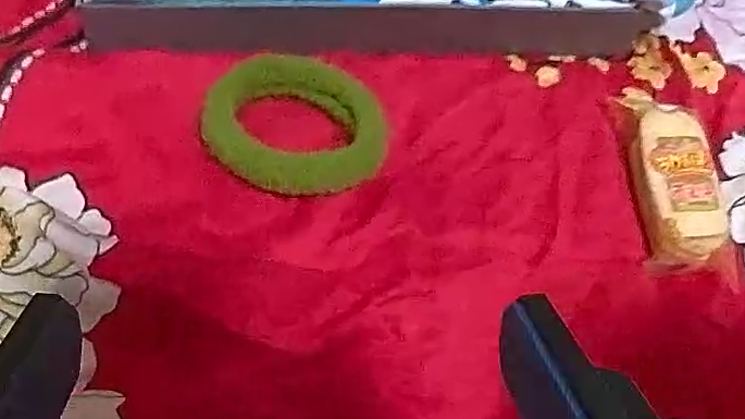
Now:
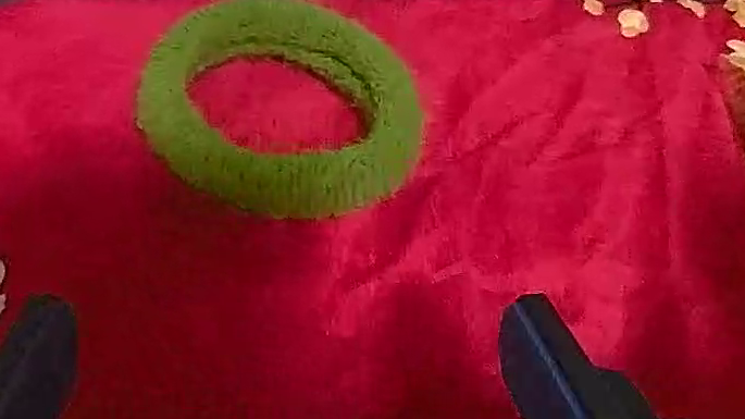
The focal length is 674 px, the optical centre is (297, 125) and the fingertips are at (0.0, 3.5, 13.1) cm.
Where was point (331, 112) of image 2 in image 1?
[328, 130]
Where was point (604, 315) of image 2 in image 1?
[506, 268]
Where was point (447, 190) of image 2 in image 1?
[403, 184]
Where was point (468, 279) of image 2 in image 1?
[412, 236]
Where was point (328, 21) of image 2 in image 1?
[328, 72]
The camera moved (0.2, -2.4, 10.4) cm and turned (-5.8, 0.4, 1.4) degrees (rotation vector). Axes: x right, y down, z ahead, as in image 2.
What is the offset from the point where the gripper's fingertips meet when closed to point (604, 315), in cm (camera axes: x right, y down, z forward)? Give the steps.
In image 1: (506, 268)
Lens distortion: too large to triangulate
Depth ≈ 16.8 cm
Right of the camera ≈ 8.5 cm
Down from the camera ≈ 5.3 cm
Offset = (right, down, depth) − fingertips = (8.5, 5.3, 16.8) − (0.0, 3.5, 13.1) = (8.5, 1.8, 3.7) cm
Between the fingers? no
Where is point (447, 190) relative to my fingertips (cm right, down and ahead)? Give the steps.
In image 1: (403, 184)
Lens distortion: small
Corrected for the turn = (403, 184) rotated by (5.8, -0.4, -1.4) degrees = (398, 113)
Disparity in y = 113 − 190 = -77 px
Pixels from centre = 113 − 125 = -12 px
Depth = (focal length × move down − pixels from centre × move ahead) ÷ disparity = (674 × (-2.4) − (-12) × 10.4) ÷ (-77) = (-1617.6 − (-124.8)) ÷ (-77) = -1492.8 ÷ (-77) = 19.4 cm
Right of the camera = (x − centre x) × depth ÷ focal length = (447 − 297) × 19.4 ÷ 674 = 4.3 cm
Down from the camera = (y − centre y) × depth ÷ focal length = (190 − 125) × 19.4 ÷ 674 = 1.9 cm
Offset = (right, down, depth) − fingertips = (4.3, 1.9, 19.4) − (0.0, 3.5, 13.1) = (4.3, -1.6, 6.3) cm
Between the fingers? no
